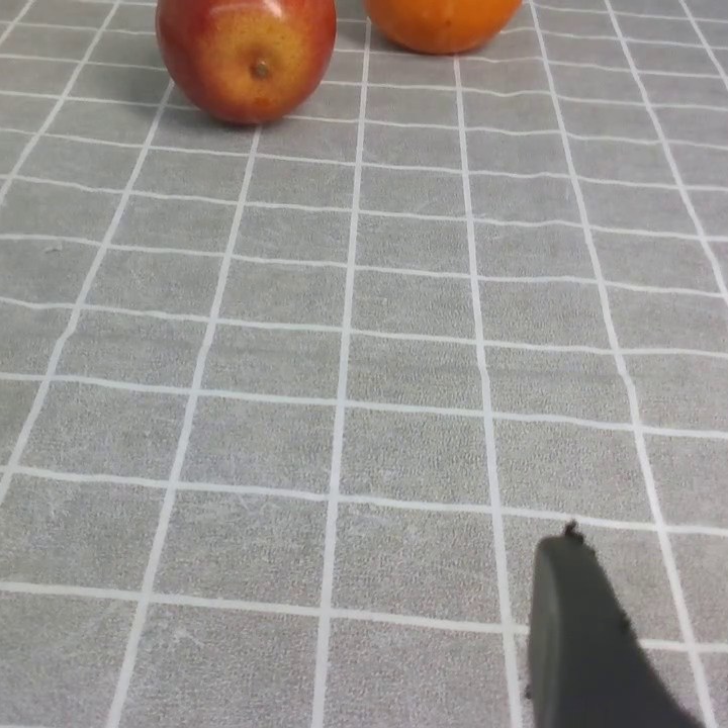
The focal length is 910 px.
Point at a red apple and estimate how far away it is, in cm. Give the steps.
Position in the image: (247, 49)
Edge pixels: (164, 62), (329, 62)
Apparent size = 329 - 164 = 165 px
Real size: about 7.4 cm
Distance from the camera = focal length * real size / apparent size = 910 * 7.4 / 165 = 40.8 cm
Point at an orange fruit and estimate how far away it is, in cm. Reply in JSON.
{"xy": [427, 33], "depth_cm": 48.2}
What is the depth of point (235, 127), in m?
0.43
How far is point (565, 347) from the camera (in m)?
0.33
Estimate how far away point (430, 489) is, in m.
0.28
